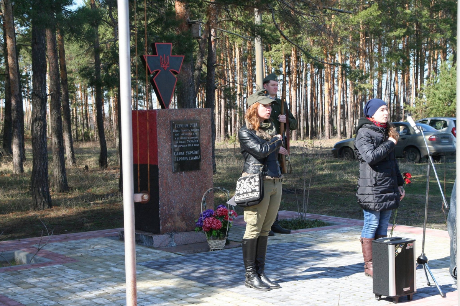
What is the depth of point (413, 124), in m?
4.941
